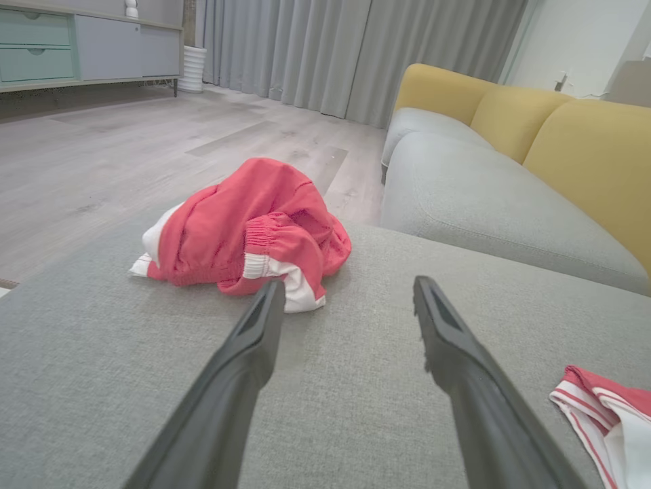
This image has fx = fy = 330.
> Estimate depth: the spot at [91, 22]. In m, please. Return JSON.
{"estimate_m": 1.85}
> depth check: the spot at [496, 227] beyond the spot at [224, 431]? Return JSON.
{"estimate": true}
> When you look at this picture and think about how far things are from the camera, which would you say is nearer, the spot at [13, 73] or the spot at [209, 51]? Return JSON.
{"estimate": "spot at [13, 73]"}
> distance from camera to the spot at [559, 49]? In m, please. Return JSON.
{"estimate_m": 2.13}
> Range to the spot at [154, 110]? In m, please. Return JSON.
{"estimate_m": 2.31}
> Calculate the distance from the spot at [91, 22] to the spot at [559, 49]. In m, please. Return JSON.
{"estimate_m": 2.86}
